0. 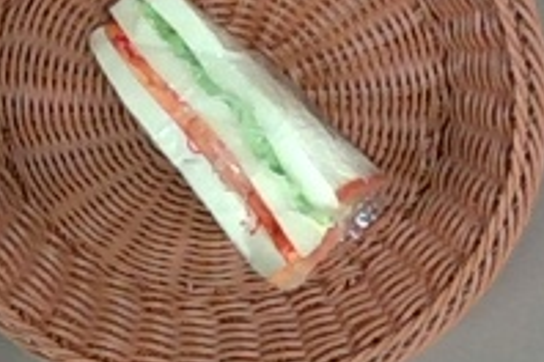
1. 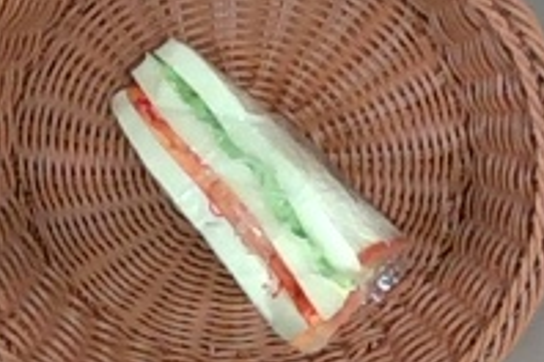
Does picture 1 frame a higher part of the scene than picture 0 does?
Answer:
yes
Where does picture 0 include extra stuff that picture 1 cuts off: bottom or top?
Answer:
bottom
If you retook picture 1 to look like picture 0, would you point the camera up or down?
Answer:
down
